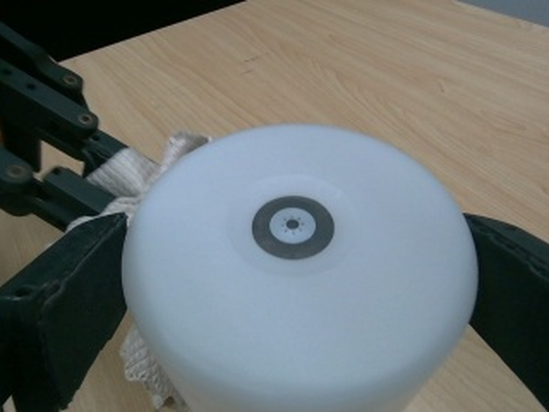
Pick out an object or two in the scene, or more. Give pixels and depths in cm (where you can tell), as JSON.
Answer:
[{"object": "cloth", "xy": [153, 172]}, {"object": "cylinder", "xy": [299, 284], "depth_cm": 6.9}]

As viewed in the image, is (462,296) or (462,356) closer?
(462,296)

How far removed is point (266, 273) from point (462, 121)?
297 mm

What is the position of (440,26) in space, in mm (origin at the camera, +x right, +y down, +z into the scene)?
(188, -204, 430)

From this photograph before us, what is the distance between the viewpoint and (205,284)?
0.070 meters

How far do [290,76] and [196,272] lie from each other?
1.089ft

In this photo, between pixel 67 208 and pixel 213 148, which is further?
pixel 67 208

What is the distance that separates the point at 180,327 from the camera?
0.213 ft

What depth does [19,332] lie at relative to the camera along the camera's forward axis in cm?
5.6

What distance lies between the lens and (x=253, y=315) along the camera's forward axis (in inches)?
2.57

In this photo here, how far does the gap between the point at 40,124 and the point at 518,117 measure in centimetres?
33.7

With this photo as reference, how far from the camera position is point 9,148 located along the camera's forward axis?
0.535 feet

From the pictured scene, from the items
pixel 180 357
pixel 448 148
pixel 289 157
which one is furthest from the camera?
pixel 448 148

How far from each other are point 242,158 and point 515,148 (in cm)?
27.1

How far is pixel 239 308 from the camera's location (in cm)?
6.6

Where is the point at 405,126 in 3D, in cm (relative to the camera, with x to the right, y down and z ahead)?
(10.6, -6.5, 30.8)

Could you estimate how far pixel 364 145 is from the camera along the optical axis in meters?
0.094

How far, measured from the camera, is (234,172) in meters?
0.089
